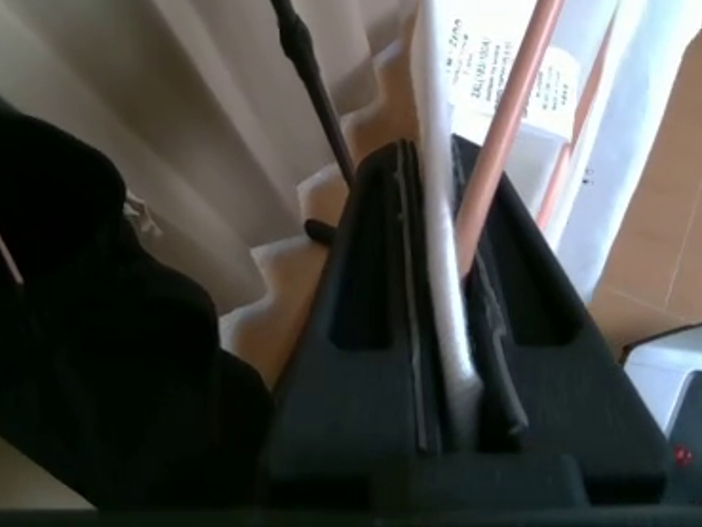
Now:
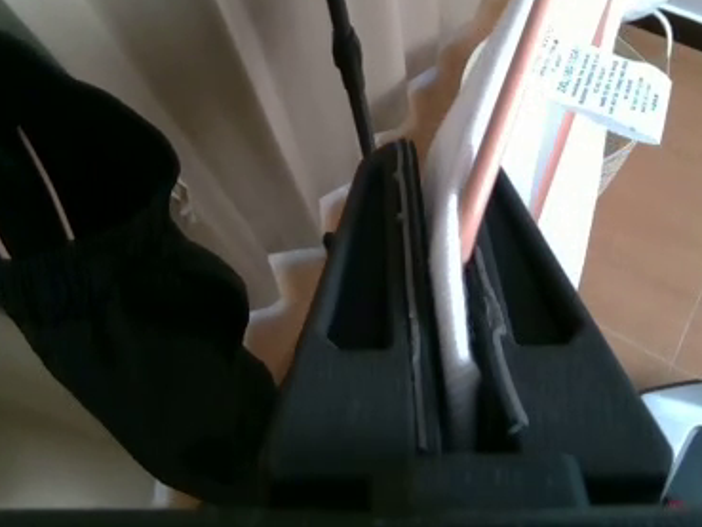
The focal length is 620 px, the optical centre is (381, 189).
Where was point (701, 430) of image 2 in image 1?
[697, 375]
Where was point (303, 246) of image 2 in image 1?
[285, 236]
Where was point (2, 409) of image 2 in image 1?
out of view
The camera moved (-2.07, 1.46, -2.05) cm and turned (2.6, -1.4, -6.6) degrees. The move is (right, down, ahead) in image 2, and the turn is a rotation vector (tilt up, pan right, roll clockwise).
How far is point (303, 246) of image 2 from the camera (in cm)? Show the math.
Same point in image 1: (285, 236)
Lens distortion: small
Without the rotation = (285, 236) rotated by (-2.6, 1.4, 6.6) degrees = (294, 254)
Shift in x = 294 - 303 = -9 px, too small to triangulate
Depth by eye: about 146.0 cm
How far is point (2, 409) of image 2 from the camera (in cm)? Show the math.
Same point in image 1: out of view, so can't triangulate
Depth by eye: about 81.1 cm
